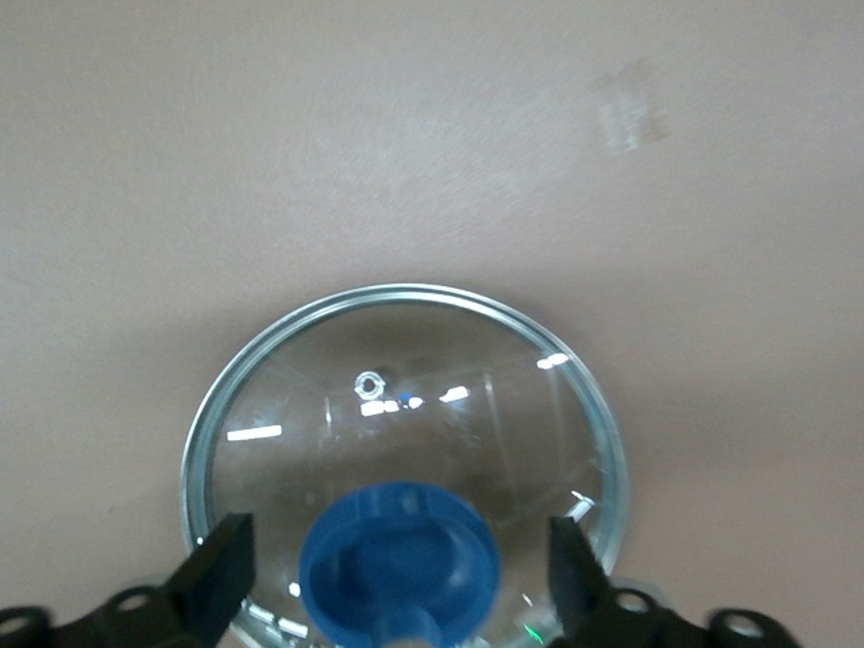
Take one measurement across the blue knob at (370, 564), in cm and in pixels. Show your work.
Real size ≈ 5.9 cm
Opposite edges: (300, 564), (498, 564)
Size in the image = 498 - 300 = 198 px
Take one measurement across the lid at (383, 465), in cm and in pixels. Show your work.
Real size ≈ 17.2 cm
Opposite edges: (182, 467), (622, 464)
Size in the image = √((622 - 182)² + (467 - 464)²) = 440 px
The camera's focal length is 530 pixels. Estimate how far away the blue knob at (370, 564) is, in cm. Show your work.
Distance from the camera = focal length · real size / size in the image = 530 · 5.9 / 198 = 15.8 cm
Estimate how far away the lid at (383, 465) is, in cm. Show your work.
Distance from the camera = focal length · real size / size in the image = 530 · 17.2 / 440 = 20.7 cm
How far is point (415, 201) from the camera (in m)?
0.19
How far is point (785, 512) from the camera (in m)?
0.22
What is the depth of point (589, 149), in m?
0.19
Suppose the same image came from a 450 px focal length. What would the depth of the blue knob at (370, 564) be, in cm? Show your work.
Distance from the camera = focal length · real size / size in the image = 450 · 5.9 / 198 = 13.4 cm
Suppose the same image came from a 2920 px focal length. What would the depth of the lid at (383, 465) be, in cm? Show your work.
Distance from the camera = focal length · real size / size in the image = 2920 · 17.2 / 440 = 114.1 cm
